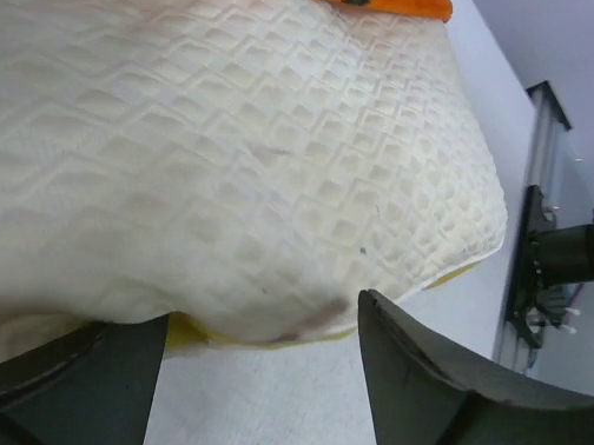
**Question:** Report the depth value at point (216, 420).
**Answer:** 22.0 centimetres

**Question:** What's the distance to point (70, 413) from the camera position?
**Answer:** 7.8 centimetres

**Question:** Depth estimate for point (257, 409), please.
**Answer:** 23.7 centimetres

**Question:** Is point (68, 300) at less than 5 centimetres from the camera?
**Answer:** No

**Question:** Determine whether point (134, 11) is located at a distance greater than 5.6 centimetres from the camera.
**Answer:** Yes

